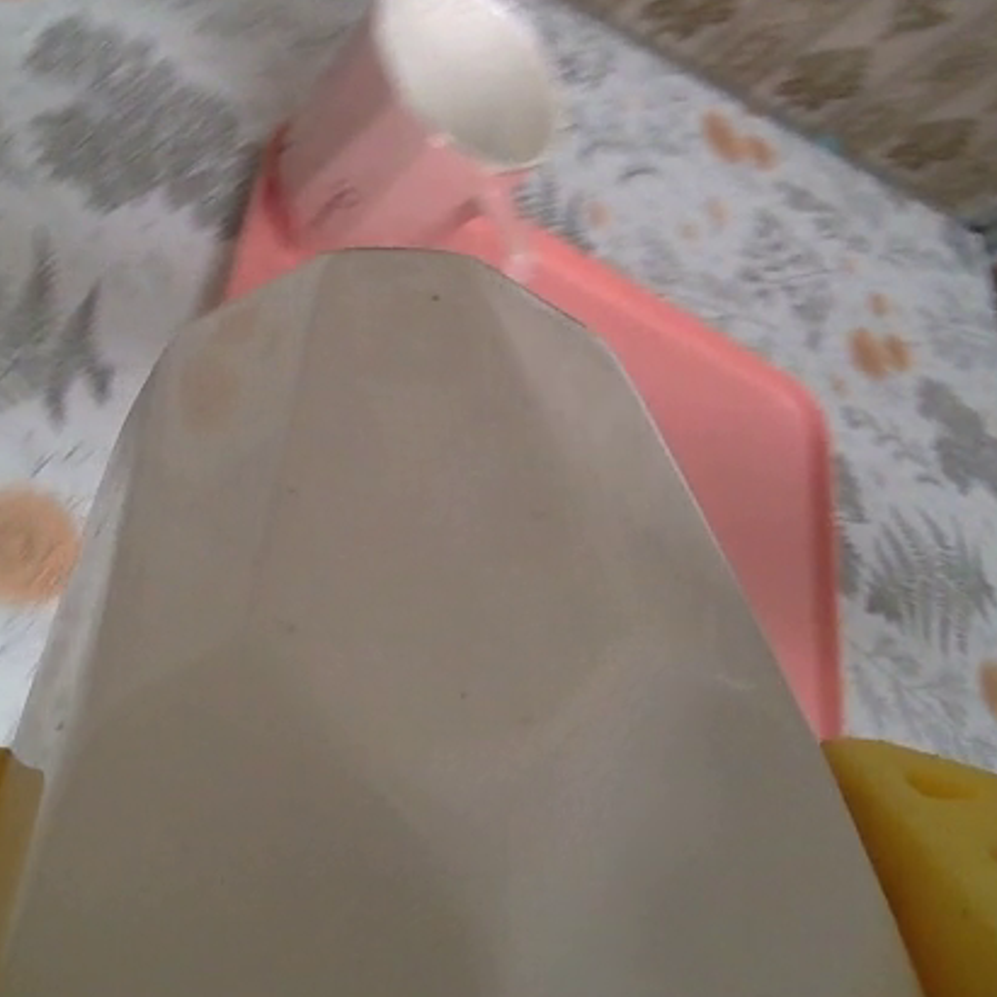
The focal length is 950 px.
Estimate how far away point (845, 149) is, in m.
0.772
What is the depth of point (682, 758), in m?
0.062
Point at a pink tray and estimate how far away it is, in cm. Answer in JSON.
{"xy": [745, 435], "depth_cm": 54.6}
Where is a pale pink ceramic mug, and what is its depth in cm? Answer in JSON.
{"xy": [401, 180], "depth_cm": 34.5}
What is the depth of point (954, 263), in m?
0.778
